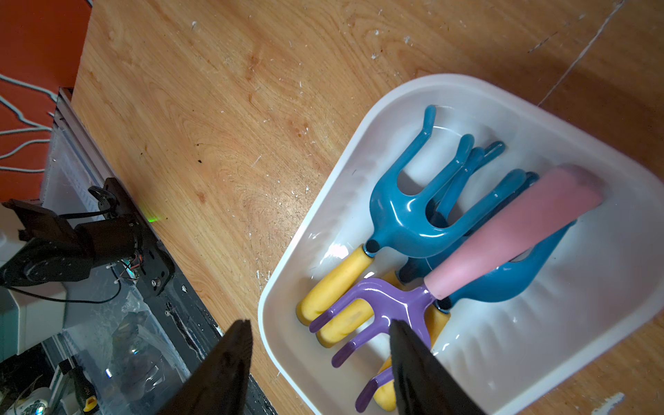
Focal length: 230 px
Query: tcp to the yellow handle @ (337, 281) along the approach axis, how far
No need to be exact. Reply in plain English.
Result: 4 inches ahead.
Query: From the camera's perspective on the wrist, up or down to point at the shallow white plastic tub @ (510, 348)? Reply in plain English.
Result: Shift down.
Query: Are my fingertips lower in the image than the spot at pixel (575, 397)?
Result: No.
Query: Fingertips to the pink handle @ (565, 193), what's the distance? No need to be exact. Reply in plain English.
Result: It's 6 inches.
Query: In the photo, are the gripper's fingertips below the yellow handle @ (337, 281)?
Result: Yes.
